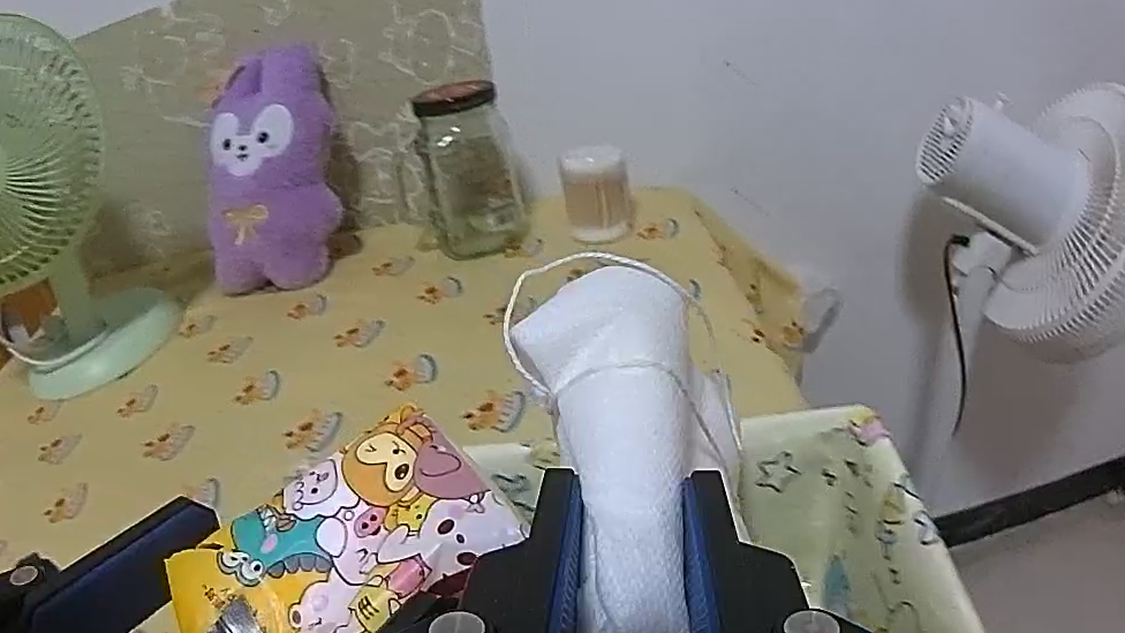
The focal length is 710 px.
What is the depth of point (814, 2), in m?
0.638
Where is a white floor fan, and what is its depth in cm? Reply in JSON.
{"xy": [1079, 200], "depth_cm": 55.2}
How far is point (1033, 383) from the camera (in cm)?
93.5
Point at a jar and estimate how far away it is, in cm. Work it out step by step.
Position in the image: (476, 210)
Edges: (449, 83), (486, 253)
Span in pixels = sqrt((486 - 449)^2 + (253 - 83)^2) = 174 px
Actual span: about 14.6 cm
Distance = focal length * actual span / span in pixels = 710 * 14.6 / 174 = 59.6 cm
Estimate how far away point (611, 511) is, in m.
0.110
